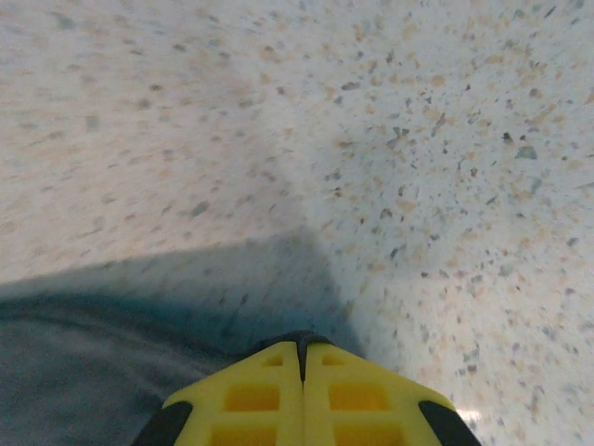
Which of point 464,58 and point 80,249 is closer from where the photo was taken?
point 464,58

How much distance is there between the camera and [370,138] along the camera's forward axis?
10.9 cm

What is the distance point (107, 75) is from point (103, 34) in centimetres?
1.2

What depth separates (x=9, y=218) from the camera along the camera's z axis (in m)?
0.13

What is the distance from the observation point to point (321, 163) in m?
0.11

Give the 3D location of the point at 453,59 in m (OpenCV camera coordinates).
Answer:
(0.044, -0.047, 0.102)

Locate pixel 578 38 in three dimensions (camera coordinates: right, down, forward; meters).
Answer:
(0.075, -0.050, 0.097)

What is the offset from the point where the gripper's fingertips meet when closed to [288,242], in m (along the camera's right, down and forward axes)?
(-0.005, -0.029, 0.025)

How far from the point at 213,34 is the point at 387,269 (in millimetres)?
90

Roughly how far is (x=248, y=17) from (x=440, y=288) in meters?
0.10

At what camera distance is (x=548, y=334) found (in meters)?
0.11

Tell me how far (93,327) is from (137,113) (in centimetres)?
7.8

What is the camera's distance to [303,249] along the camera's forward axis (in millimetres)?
117

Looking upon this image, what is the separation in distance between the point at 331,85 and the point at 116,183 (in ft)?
0.26

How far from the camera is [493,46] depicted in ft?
0.33

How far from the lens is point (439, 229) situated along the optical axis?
110mm

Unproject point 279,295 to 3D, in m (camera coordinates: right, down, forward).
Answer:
(-0.006, 0.023, 0.121)

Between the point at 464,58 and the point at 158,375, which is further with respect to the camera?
the point at 158,375

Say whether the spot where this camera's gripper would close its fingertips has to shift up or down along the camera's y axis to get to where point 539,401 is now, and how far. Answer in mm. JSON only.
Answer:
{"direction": "down", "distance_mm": 21}

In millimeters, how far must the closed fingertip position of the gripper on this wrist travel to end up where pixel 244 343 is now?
39

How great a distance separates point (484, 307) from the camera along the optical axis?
0.11 m

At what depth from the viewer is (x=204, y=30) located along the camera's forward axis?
0.363 feet

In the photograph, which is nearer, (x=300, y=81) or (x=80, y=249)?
(x=300, y=81)

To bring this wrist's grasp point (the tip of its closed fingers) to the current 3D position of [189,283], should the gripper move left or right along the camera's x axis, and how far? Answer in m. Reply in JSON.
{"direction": "left", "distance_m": 0.039}
